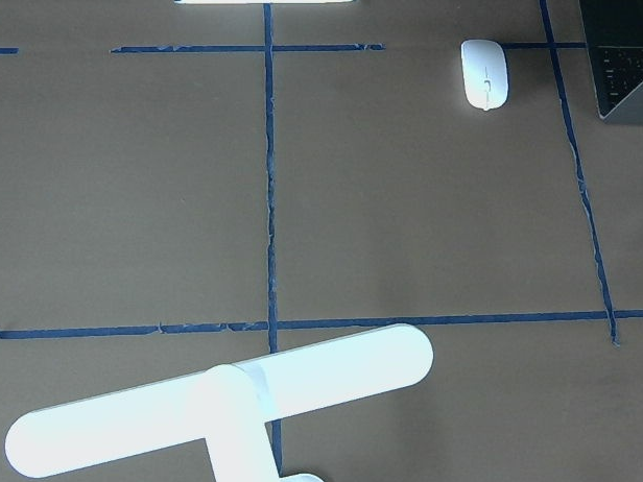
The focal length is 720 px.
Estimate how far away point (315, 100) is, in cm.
96.5
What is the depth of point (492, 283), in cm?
87.1
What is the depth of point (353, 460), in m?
0.781
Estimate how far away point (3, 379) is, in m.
0.798
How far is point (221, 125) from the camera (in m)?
0.942
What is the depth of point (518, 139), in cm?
96.1
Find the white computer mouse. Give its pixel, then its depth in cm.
(483, 62), 97.5 cm
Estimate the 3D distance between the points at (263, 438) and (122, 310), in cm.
44.9
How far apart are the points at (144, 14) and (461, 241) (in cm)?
54.4
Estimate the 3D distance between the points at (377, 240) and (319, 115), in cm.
19.6
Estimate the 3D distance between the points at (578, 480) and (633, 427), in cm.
9.1
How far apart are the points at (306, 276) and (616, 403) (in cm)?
38.2
